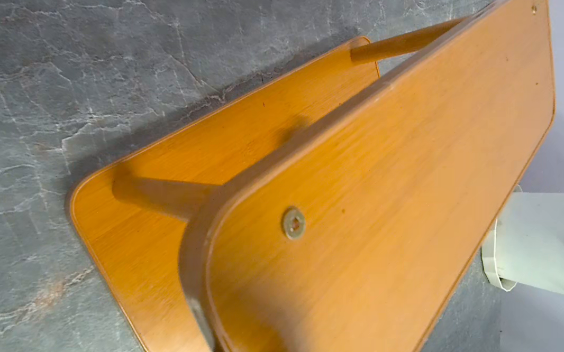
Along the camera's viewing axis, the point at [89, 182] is 18.3 cm out.
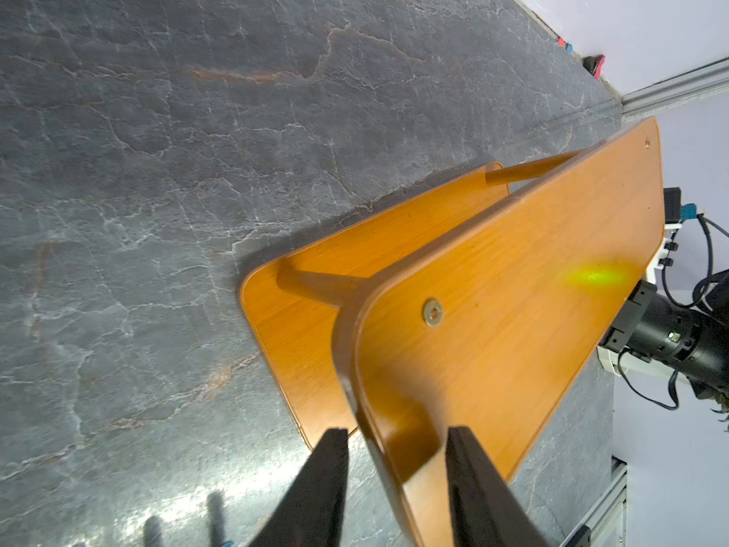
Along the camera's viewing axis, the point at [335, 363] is 8.4 cm out.
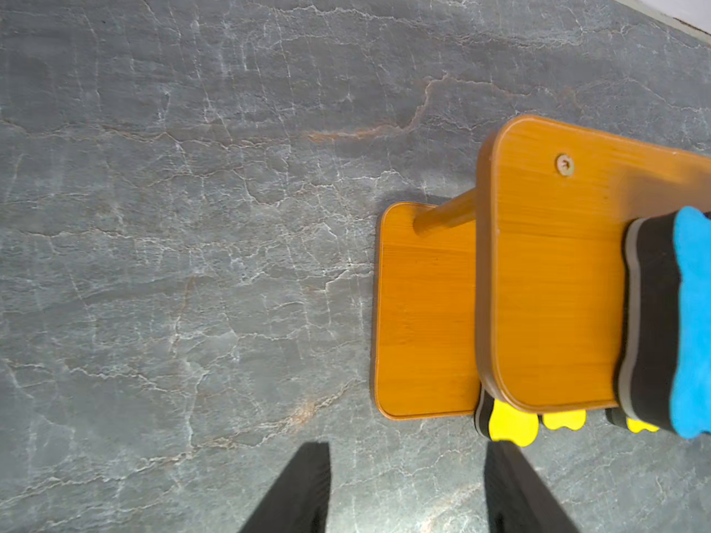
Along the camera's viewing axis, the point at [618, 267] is 12.9 cm out.
